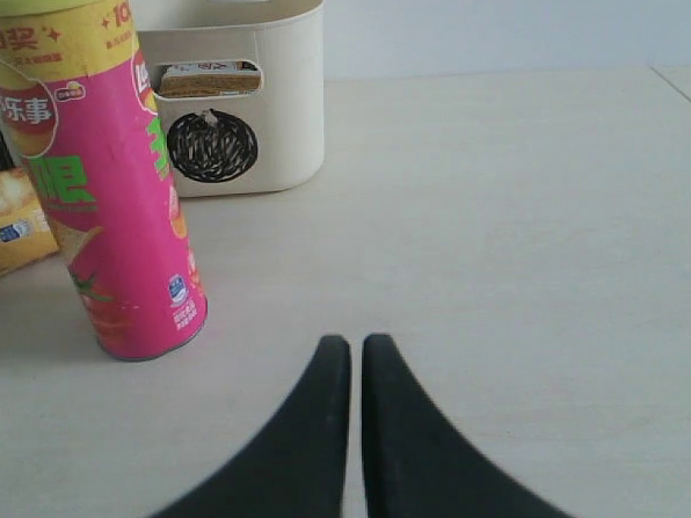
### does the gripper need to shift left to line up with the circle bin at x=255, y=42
yes

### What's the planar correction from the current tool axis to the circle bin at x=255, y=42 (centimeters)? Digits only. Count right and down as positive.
[-6.8, -5.0]

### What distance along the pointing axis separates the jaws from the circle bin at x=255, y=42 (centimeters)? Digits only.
30.1

